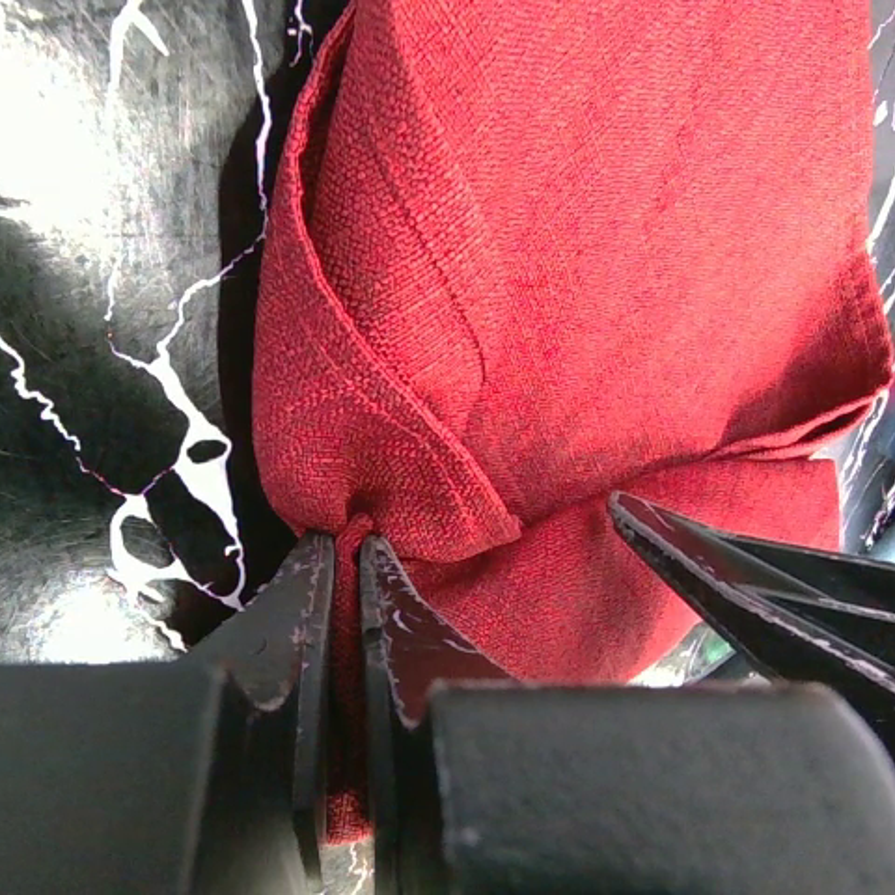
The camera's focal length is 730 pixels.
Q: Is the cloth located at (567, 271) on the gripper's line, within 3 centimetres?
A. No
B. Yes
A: A
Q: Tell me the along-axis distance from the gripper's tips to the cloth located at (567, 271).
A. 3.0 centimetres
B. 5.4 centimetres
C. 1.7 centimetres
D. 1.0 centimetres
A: B
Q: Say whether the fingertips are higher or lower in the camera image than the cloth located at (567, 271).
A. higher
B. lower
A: B
